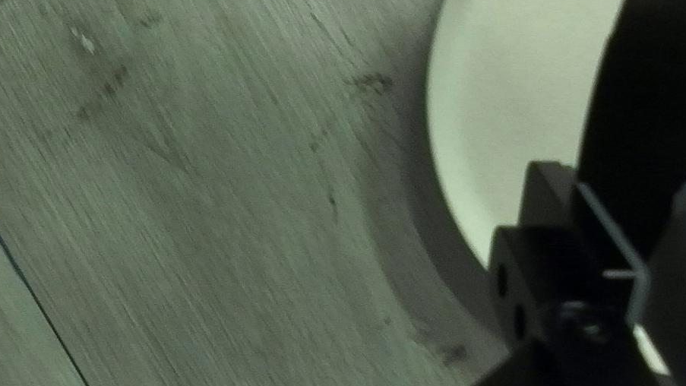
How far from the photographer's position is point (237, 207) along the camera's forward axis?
1.368 feet

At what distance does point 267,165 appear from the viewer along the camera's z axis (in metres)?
0.414

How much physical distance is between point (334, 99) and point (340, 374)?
0.459 feet

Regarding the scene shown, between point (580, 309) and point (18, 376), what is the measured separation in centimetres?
38.6

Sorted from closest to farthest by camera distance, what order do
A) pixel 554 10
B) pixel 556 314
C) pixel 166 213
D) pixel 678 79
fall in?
pixel 556 314, pixel 678 79, pixel 554 10, pixel 166 213

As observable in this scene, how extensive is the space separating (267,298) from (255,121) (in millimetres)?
91

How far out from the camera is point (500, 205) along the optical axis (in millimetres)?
402

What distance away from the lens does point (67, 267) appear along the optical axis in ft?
1.395

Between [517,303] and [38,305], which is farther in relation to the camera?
[38,305]

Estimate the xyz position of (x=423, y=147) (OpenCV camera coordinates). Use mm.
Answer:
(39, -22, 408)

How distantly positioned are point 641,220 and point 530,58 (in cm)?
25.8

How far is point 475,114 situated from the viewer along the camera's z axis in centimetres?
39.9

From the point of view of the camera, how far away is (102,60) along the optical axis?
416mm

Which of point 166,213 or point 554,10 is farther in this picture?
point 166,213

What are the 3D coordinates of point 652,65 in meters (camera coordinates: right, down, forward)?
(0.050, -0.021, 0.139)

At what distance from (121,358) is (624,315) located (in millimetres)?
351

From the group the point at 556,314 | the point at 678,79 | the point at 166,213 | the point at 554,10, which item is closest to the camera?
the point at 556,314

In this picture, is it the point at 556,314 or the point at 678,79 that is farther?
the point at 678,79

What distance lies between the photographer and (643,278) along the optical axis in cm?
12.3

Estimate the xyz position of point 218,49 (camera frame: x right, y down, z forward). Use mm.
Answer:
(-63, -72, 412)

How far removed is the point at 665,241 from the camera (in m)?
0.151

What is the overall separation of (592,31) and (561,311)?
0.303m

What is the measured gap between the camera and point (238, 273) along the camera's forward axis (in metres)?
0.419
